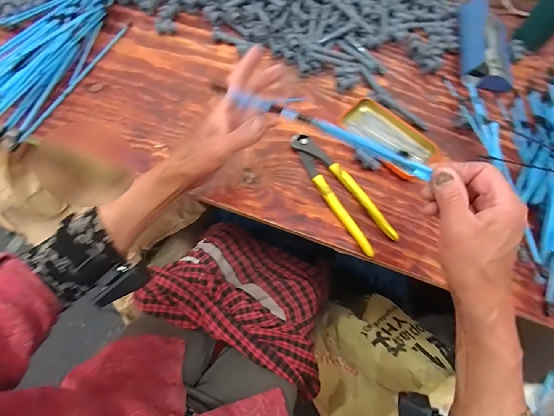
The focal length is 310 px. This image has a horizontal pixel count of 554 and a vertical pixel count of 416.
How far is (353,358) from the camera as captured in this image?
0.748m

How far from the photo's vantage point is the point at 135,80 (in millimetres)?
525

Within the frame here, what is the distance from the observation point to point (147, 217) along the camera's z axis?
0.368 meters

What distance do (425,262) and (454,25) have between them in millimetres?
490

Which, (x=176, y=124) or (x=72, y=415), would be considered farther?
(x=176, y=124)

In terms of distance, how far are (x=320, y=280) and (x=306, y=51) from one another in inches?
27.62

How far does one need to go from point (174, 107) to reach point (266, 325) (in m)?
0.409

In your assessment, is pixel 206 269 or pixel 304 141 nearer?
pixel 304 141

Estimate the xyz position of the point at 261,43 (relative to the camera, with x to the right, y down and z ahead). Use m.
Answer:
(-0.028, -0.299, 0.567)

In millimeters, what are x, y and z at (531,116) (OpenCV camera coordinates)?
(427, -154, 539)

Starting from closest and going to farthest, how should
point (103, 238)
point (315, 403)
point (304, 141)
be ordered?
point (103, 238), point (304, 141), point (315, 403)

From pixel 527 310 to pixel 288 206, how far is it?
342mm

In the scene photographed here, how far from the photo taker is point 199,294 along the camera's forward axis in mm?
552

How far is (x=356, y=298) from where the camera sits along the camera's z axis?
972mm

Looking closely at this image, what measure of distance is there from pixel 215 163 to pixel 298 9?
40.8 centimetres

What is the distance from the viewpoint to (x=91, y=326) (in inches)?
42.23

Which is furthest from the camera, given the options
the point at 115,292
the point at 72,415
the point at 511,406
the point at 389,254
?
the point at 389,254

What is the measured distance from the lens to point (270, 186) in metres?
0.452

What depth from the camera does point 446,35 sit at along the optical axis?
1.930 ft

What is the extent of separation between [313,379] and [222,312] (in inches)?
8.68

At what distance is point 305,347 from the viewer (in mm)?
569

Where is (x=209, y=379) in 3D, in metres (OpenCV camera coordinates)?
(-0.127, 0.321, 0.564)
